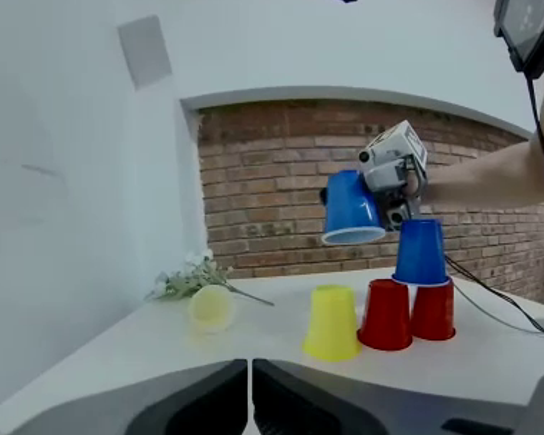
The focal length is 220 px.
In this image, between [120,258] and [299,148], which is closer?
[120,258]

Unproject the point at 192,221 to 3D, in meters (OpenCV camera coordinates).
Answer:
(-0.280, 0.008, 0.735)

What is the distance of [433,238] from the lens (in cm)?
23.1

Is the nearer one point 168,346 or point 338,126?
point 168,346

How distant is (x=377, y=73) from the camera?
78.5cm

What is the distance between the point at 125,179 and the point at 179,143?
0.732 feet

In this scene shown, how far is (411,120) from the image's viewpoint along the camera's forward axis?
94.4cm

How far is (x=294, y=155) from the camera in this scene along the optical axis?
89.2cm

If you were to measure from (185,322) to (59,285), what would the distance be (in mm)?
258

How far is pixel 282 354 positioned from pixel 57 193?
19.63 inches

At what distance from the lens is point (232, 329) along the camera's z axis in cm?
30.6

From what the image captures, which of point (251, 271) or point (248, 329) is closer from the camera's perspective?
point (248, 329)

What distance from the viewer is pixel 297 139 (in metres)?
0.898

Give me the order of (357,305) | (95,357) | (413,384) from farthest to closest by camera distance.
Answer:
(357,305) > (95,357) > (413,384)

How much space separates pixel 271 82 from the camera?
0.750 meters

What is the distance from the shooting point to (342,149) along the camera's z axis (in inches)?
35.79

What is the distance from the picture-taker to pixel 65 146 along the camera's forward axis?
13.47 inches

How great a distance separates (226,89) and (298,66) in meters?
0.280

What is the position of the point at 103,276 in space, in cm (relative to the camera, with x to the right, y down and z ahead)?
(-39.9, 13.0, 41.1)

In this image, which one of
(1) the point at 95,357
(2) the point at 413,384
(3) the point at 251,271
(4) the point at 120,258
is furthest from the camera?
(3) the point at 251,271

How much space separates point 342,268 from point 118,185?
2.836 ft

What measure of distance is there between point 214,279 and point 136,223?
328 mm

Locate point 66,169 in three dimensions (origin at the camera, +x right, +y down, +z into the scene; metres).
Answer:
(-0.424, -0.121, 0.344)
